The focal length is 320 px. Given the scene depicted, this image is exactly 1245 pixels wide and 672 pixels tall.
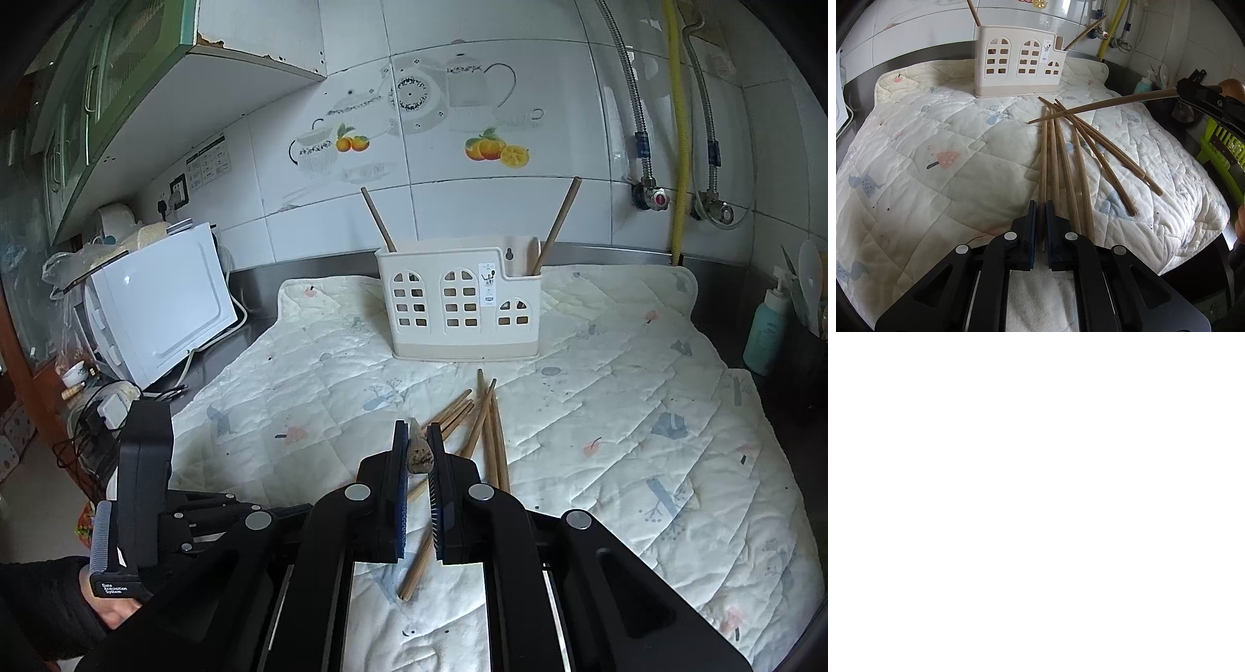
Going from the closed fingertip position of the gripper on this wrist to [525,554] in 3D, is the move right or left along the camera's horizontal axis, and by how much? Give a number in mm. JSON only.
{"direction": "right", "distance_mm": 23}

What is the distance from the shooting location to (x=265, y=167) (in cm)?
52.6

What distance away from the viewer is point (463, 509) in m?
0.077

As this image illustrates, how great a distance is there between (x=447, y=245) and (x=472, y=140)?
201 mm

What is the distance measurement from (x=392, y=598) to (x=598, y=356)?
1.168 ft

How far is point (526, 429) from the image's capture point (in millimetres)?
280

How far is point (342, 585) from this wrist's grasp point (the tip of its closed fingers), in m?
0.080

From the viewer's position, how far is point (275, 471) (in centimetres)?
27.1

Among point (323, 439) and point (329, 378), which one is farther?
point (329, 378)

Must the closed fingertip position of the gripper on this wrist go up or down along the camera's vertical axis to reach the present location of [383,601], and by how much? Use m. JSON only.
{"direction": "down", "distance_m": 0.124}

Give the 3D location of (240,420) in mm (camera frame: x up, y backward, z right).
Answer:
(-83, -342, -210)

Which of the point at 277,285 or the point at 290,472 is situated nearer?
the point at 290,472

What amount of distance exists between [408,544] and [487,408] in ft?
0.503

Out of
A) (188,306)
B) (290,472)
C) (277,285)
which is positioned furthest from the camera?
(277,285)

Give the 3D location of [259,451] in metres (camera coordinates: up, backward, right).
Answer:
(-0.104, -0.296, -0.160)

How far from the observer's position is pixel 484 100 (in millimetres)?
370

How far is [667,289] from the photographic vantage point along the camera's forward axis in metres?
0.388

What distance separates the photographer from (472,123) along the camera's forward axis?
39.8 centimetres

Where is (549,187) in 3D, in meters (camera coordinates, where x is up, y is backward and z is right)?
(0.257, -0.415, 0.213)

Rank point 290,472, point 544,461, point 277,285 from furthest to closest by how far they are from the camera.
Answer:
1. point 277,285
2. point 290,472
3. point 544,461

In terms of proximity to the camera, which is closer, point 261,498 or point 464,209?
point 261,498

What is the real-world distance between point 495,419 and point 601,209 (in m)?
0.381

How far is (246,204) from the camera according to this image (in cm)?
58.3

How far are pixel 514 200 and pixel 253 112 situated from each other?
55.7 centimetres

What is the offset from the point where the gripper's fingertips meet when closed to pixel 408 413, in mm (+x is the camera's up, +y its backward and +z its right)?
(-26, -196, -5)

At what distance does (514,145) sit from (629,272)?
266mm

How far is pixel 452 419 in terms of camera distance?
303 millimetres
